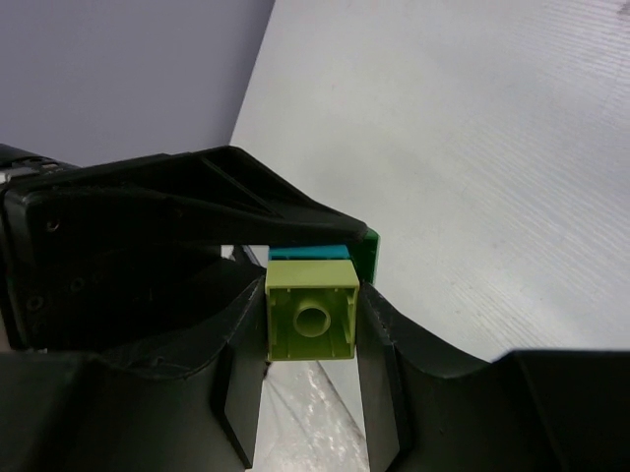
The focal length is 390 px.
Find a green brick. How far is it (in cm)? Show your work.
Position in the image: (311, 294)
Edge pixels: (312, 261), (313, 359)
Apparent size = sqrt((313 - 312)^2 + (359 - 261)^2) = 98 px
Actual size: about 3.5 cm
Distance = focal length * actual size / apparent size = 390 * 3.5 / 98 = 13.9 cm
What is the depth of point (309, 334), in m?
0.132
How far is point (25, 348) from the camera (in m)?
0.132
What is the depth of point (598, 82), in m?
0.262
